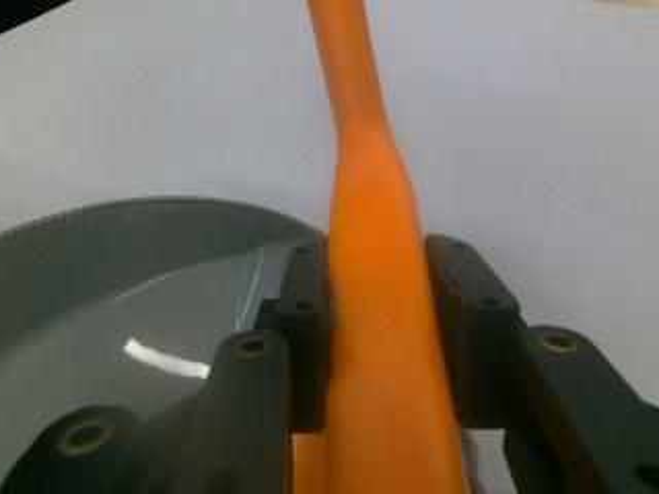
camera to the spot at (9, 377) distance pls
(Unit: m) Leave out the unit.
0.151

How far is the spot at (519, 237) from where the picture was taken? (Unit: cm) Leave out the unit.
17.9

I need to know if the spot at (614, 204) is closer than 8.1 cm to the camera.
nope

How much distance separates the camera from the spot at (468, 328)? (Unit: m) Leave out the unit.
0.075

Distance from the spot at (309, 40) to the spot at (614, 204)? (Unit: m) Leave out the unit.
0.225

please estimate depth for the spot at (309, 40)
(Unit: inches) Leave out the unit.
12.3

